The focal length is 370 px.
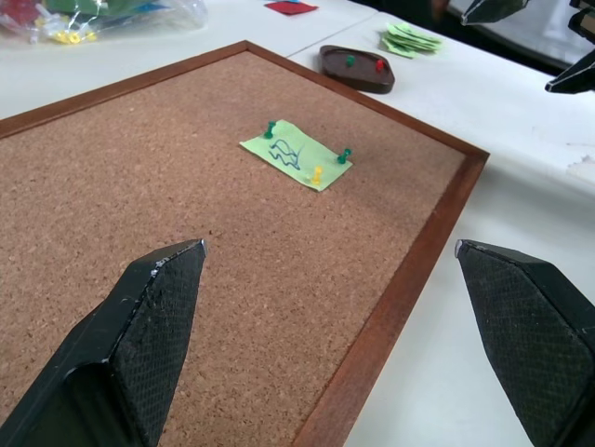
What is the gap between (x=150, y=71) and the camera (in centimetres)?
33.9

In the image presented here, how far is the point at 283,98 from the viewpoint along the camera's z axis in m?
0.350

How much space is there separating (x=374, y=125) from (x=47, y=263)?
0.280 meters

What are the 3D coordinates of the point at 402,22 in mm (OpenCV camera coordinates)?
(183, -348, 630)

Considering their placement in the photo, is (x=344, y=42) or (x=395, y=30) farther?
(x=395, y=30)

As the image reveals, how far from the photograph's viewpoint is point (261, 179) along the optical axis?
0.862 feet

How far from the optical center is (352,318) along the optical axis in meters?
0.200

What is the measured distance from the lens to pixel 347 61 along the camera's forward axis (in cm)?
43.1

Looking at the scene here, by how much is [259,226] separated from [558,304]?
180 millimetres

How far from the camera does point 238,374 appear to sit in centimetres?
17.0

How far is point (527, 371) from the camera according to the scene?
7.3 cm

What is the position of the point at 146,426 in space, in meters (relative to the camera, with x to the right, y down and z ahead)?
(-0.028, 0.037, 0.067)

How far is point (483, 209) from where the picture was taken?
0.989 feet

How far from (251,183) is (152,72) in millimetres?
172

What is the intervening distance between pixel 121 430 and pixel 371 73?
17.07 inches

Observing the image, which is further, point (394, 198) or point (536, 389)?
point (394, 198)

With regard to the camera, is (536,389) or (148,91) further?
(148,91)

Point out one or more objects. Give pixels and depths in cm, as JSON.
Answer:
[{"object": "green note", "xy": [296, 155], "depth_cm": 28.8}, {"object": "corkboard", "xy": [166, 186], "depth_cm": 24.0}]
